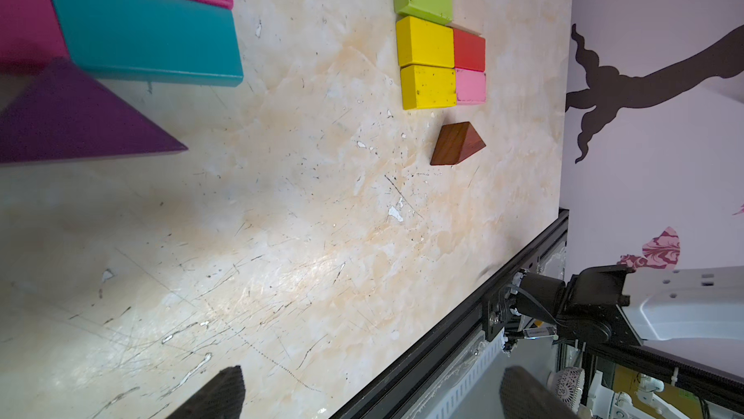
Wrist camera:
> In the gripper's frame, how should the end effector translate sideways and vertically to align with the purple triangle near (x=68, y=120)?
left by 9.6 centimetres / up by 7.7 centimetres
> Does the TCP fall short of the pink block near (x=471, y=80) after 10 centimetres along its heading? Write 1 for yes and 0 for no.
1
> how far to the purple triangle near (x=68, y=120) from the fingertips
12.7 centimetres
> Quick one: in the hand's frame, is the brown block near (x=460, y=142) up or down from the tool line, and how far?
up by 3.9 centimetres
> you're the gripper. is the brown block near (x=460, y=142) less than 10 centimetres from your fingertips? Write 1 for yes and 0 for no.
0
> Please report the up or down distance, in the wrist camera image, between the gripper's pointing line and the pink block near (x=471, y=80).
up by 8.6 centimetres
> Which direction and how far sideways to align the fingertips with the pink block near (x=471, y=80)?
right by 10.2 centimetres
